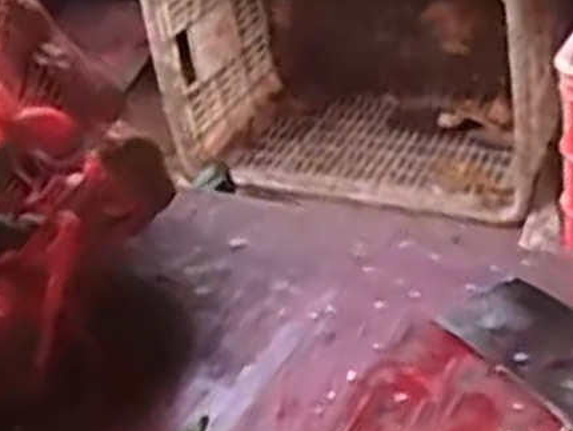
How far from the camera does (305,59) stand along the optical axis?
1654 mm

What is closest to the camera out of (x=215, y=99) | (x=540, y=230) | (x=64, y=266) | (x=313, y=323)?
(x=64, y=266)

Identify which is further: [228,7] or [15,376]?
[228,7]

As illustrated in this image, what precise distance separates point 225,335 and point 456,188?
77.9cm

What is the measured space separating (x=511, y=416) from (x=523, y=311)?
9.3 centimetres

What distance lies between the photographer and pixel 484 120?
1466 millimetres

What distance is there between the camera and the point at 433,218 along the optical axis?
1.380 meters

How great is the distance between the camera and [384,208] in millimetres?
1413

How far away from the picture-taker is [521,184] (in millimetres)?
1323

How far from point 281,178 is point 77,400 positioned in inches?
33.94

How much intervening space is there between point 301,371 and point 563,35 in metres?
0.874

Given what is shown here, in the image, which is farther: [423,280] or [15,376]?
[423,280]

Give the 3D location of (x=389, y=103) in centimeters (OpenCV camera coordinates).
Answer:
(16.1, -17.4, 160.1)

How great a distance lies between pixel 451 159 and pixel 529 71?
0.226 meters

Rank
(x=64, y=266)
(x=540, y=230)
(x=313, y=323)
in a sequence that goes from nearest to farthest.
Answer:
(x=64, y=266), (x=313, y=323), (x=540, y=230)

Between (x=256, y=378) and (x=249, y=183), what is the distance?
805 mm

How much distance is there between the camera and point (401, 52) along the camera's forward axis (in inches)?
61.70

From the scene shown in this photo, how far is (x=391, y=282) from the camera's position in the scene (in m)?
0.709

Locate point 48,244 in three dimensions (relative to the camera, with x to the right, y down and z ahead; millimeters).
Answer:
(-139, 17, 617)

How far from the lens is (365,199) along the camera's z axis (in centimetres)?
142.2

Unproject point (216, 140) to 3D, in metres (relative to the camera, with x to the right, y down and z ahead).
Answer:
(-0.104, -0.111, 1.548)

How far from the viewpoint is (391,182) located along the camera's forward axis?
141.8 centimetres
